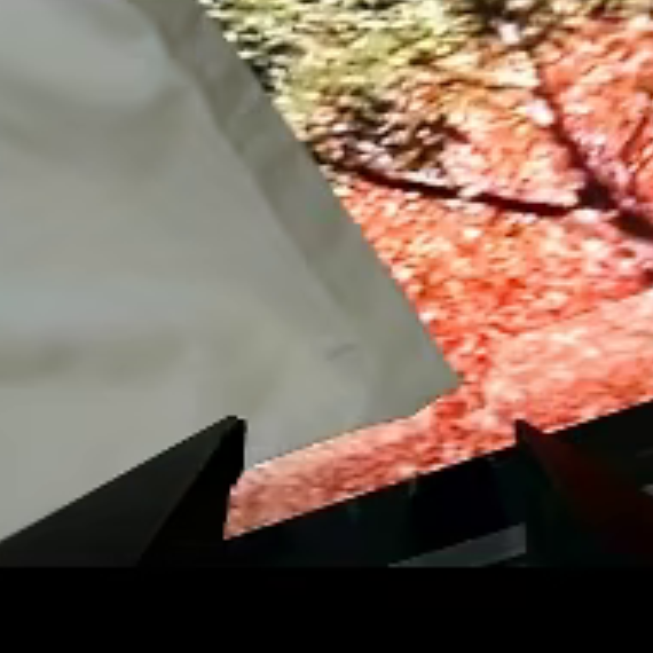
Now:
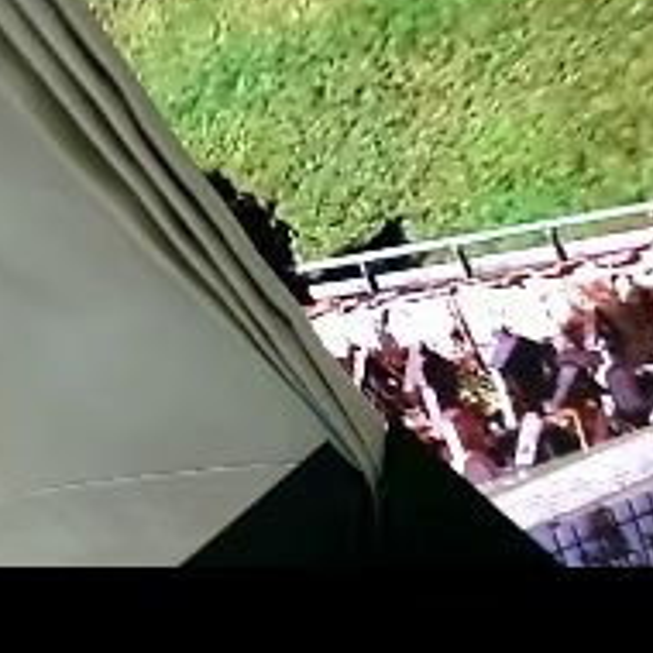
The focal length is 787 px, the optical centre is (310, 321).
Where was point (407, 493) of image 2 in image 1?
on the gripper
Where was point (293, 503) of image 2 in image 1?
on the gripper
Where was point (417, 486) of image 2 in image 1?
on the gripper
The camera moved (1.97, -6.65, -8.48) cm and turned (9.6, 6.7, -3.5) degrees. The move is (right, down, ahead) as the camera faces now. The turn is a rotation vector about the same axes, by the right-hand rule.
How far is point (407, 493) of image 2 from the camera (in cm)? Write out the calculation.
In image 1: it moves with the camera, so can't triangulate
Estimated depth ~ 12.8 cm
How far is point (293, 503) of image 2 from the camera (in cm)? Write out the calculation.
In image 1: it moves with the camera, so can't triangulate
Estimated depth ~ 12.1 cm
